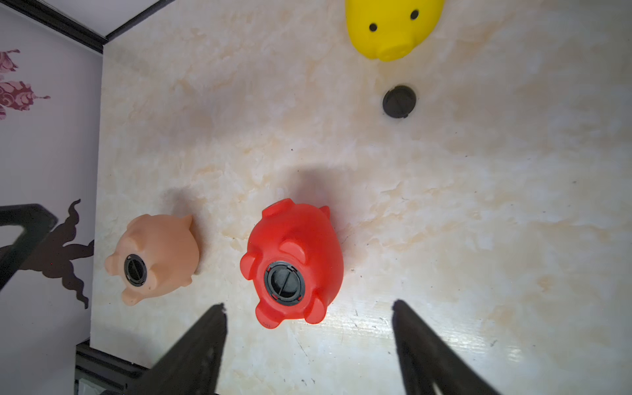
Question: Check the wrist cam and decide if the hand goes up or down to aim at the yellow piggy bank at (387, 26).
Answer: up

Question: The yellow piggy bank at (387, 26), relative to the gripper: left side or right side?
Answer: right

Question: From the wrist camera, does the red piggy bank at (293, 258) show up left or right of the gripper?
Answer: left

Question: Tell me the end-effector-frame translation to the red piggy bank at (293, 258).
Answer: 0.015 m left, 0.057 m down, 0.095 m forward

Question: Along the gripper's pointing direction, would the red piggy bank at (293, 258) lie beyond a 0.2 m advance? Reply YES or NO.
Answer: NO

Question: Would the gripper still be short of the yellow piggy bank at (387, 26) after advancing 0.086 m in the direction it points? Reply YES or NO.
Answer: YES

